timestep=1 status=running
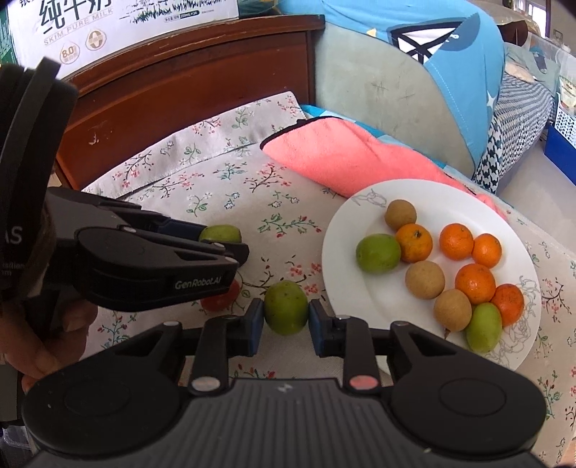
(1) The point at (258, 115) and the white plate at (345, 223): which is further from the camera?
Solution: The point at (258, 115).
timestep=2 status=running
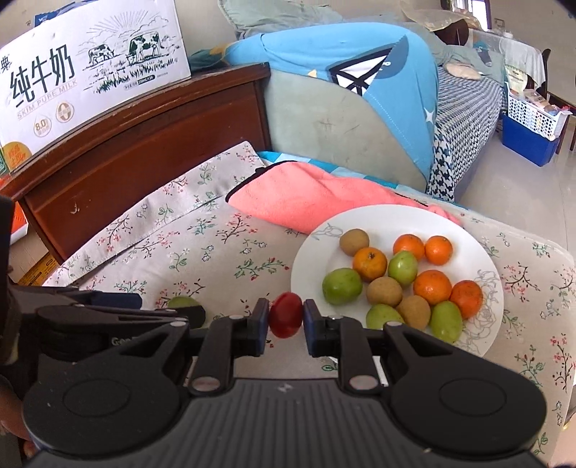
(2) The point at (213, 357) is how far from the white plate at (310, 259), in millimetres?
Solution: 193 millimeters.
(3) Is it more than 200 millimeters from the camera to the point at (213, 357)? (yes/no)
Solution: No.
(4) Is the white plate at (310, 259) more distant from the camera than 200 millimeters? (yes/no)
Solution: Yes.
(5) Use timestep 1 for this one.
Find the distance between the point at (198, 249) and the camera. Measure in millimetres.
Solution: 132 millimeters.
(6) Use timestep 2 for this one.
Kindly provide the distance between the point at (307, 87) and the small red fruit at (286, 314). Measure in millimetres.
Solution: 398 millimeters.
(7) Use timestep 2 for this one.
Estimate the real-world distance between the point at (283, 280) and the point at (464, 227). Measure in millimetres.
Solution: 233 millimeters.
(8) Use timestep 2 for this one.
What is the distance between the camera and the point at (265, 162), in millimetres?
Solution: 473 millimeters.
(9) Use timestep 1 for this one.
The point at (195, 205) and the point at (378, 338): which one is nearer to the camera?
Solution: The point at (378, 338).
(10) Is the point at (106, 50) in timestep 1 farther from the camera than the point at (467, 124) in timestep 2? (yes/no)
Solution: No.
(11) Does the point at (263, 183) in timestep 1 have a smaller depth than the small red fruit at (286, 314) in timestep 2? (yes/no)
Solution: No.
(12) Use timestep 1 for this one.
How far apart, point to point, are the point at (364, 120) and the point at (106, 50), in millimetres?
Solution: 423 millimeters.
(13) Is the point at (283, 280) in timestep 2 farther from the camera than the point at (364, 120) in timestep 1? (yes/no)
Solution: No.
